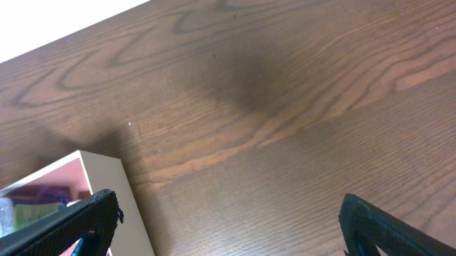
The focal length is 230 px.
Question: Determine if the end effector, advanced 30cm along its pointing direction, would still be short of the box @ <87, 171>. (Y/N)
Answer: N

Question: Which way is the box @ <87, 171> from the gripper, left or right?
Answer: left

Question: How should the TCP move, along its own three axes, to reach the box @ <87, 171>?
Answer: 16.9cm left, then 9.4cm down, then 15.8cm forward

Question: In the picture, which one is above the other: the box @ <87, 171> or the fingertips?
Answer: the box @ <87, 171>

